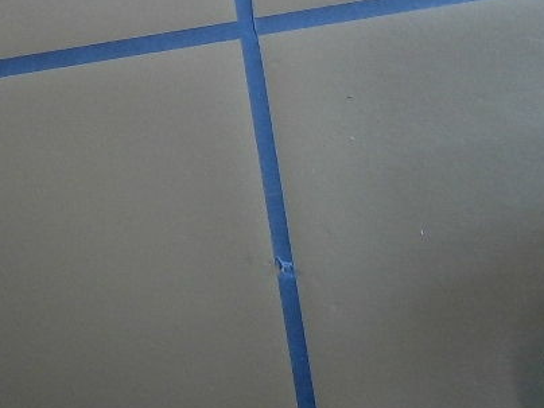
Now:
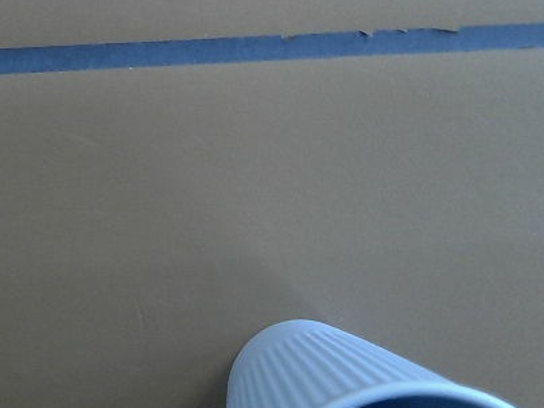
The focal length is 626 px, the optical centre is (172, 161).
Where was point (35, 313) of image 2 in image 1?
[516, 162]
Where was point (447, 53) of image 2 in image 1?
out of view
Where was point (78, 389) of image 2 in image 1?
out of view
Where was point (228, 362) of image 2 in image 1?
out of view
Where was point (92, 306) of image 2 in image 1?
out of view
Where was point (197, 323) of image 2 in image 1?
out of view
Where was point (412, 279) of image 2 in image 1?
out of view
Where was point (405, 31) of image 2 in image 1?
out of view
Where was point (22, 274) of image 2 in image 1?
[504, 136]
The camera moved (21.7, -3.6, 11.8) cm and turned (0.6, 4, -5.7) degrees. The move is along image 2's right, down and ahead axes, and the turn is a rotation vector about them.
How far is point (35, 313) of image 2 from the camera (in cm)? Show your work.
Match in image 1: (516, 162)
Lens distortion: small
Without the rotation = (516, 162) rotated by (-0.6, -4, 5.7) degrees = (459, 199)
Parallax in x = 459 − 35 = 424 px
Pixels from centre = 459 − 172 = 287 px
Depth = (focal length × move right − pixels from centre × move ahead) ÷ parallax = (626 × 21.7 − 287 × 11.8) ÷ 424 = (13584.2 − 3386.6) ÷ 424 = 10197.6 ÷ 424 = 24.1 cm
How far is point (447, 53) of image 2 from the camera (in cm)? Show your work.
Match in image 1: out of view, so can't triangulate
Depth ≈ 24.6 cm
